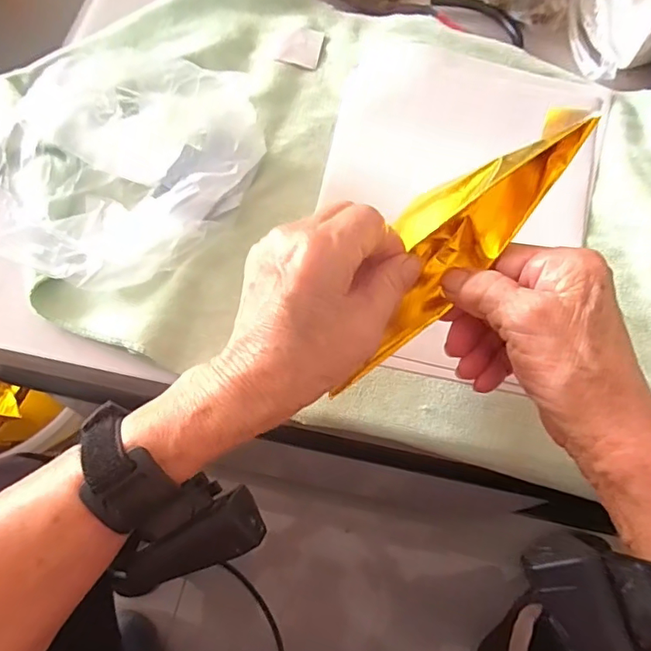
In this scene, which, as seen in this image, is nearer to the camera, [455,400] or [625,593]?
[625,593]

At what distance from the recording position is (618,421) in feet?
0.712

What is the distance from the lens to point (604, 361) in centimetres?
22.3

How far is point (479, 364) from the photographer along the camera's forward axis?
28.6 centimetres

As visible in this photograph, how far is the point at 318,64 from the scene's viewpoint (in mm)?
459

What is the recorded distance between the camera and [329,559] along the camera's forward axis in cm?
122.8

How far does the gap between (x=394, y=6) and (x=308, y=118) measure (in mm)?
141

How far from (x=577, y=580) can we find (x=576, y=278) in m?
0.137

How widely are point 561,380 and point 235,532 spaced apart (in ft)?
0.547

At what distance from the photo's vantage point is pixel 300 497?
128.7 cm

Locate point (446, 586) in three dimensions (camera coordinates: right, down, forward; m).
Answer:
(0.271, 0.595, 1.086)

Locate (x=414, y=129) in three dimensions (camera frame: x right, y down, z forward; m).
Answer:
(0.067, -0.145, 0.422)

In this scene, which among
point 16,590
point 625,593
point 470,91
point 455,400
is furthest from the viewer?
point 470,91

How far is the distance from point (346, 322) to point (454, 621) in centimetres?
108.2

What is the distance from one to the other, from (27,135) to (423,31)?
0.325 m

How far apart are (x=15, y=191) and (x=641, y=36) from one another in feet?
1.569

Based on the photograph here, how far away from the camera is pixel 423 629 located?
3.517ft

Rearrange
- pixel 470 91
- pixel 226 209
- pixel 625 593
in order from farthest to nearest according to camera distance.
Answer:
pixel 470 91
pixel 226 209
pixel 625 593

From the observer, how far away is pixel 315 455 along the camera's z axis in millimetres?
1291

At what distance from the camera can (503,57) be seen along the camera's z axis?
1.487 ft

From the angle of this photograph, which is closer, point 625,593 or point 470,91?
point 625,593

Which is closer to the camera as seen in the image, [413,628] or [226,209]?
[226,209]

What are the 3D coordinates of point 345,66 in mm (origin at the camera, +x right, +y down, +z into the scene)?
(15, -208, 458)
